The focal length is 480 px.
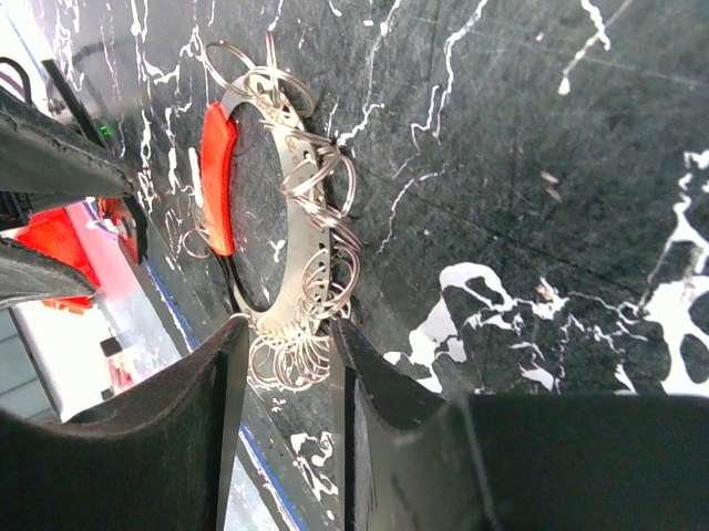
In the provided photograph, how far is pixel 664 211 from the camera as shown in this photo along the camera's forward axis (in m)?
0.089

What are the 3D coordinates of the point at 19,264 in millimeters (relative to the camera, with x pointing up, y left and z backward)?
(0, 95, -128)

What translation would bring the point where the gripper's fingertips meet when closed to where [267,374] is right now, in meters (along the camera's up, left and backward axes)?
(-0.042, 0.028, -0.118)

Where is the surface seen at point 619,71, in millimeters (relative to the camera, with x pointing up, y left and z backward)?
(33, -45, -85)

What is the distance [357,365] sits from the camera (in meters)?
0.099

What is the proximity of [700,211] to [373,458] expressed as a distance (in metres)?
0.068

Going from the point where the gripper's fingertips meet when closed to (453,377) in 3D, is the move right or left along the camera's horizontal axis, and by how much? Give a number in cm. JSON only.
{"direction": "right", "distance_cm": 5.1}

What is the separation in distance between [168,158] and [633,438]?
0.268 m

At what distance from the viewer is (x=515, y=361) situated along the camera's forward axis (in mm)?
127

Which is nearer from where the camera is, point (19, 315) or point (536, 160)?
point (536, 160)

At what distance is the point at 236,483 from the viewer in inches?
17.52

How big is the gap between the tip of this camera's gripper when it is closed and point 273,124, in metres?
0.070

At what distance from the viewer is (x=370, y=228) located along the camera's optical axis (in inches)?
5.97

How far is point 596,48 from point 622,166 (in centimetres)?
2.1

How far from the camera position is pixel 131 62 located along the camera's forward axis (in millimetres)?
252

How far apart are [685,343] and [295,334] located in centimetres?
14.7

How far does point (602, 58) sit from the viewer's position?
0.284 feet

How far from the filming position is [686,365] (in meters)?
0.096

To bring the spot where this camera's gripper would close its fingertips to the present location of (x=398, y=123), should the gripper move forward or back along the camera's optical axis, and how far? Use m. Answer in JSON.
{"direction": "back", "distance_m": 0.021}

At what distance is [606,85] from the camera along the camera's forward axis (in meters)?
0.088

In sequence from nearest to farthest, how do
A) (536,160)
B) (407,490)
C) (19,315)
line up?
(407,490) → (536,160) → (19,315)

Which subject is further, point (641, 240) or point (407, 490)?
point (641, 240)

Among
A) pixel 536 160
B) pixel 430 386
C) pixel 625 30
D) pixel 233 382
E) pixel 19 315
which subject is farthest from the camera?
pixel 19 315

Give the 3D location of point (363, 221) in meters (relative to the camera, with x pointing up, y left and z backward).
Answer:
(0.014, -0.003, -0.152)

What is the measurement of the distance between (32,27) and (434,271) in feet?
1.509

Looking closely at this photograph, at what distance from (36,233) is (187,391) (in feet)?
2.261

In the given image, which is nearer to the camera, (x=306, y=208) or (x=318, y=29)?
(x=318, y=29)
